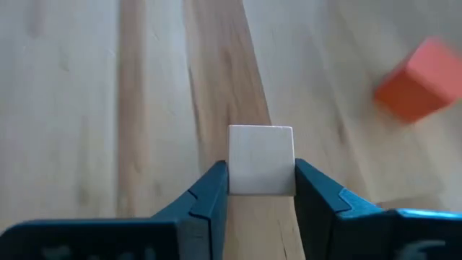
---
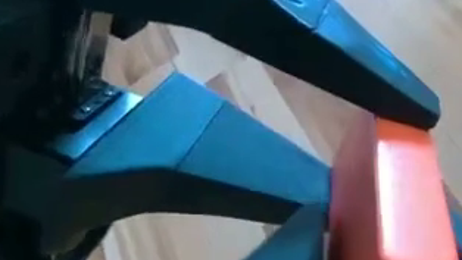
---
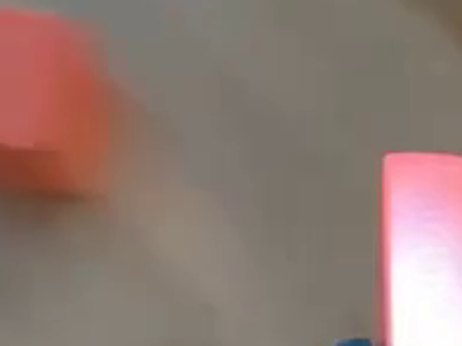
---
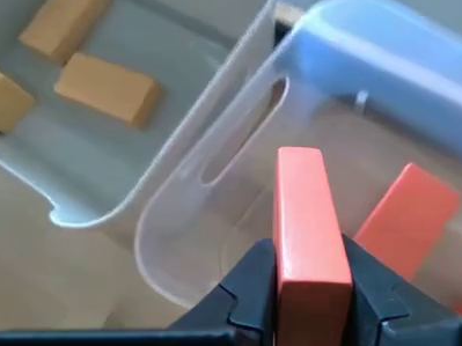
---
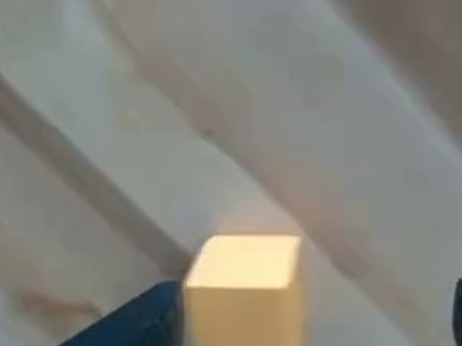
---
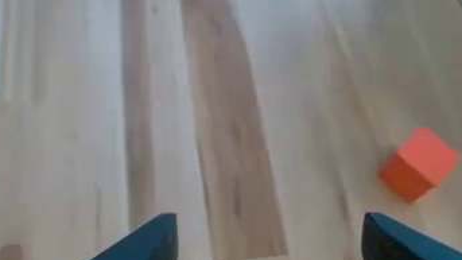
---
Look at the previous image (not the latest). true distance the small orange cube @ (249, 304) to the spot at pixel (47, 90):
86 millimetres
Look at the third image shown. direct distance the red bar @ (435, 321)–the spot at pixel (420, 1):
124 millimetres
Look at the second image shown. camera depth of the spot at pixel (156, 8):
107 millimetres
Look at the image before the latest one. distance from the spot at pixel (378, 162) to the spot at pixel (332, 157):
13 millimetres
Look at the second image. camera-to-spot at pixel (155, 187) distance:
118 millimetres
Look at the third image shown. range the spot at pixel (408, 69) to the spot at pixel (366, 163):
27 millimetres
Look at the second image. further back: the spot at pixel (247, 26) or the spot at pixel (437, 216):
the spot at pixel (247, 26)
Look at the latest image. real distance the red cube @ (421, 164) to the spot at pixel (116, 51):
209 millimetres
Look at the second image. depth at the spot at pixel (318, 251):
84 millimetres
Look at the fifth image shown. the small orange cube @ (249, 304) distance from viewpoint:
158 millimetres
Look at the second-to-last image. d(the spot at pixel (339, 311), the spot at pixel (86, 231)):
87 millimetres
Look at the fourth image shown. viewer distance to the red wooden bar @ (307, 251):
81 millimetres
